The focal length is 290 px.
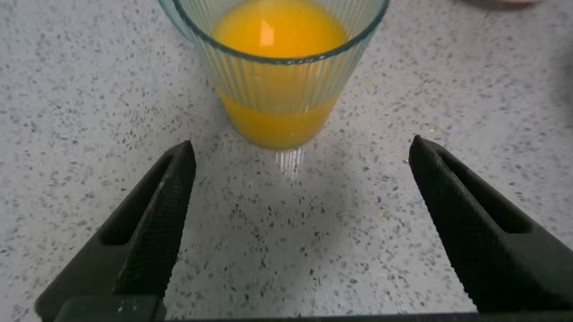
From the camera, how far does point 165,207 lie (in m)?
0.090

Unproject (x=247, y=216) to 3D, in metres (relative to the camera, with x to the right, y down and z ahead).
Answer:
(-0.021, 0.037, 0.186)

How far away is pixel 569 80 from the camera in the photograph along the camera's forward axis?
22.2cm

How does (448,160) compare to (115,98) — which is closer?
(448,160)

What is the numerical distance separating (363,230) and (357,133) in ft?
0.220

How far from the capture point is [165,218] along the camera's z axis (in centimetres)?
9.0

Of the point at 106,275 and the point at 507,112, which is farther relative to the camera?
the point at 507,112

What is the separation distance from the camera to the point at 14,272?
6.81 inches

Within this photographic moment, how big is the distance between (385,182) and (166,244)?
5.90 inches

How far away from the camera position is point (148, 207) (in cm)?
8.4

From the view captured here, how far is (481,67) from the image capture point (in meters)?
0.224

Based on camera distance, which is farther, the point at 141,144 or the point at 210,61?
the point at 141,144

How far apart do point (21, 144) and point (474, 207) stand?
0.264 m

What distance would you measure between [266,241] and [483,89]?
19.8cm

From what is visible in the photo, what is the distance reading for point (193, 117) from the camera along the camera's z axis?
207 millimetres

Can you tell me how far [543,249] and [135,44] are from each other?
0.263 metres

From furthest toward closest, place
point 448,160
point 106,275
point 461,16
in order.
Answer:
point 461,16 → point 448,160 → point 106,275

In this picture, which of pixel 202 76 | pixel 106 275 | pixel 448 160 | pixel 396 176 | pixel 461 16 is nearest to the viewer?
pixel 106 275

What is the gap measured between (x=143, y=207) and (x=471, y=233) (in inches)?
3.85

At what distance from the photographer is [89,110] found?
0.208 meters

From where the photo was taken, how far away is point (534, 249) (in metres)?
0.071

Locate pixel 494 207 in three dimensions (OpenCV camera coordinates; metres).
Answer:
(0.063, 0.014, 0.085)

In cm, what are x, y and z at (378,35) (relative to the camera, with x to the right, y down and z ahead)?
(7.9, -10.1, 23.3)
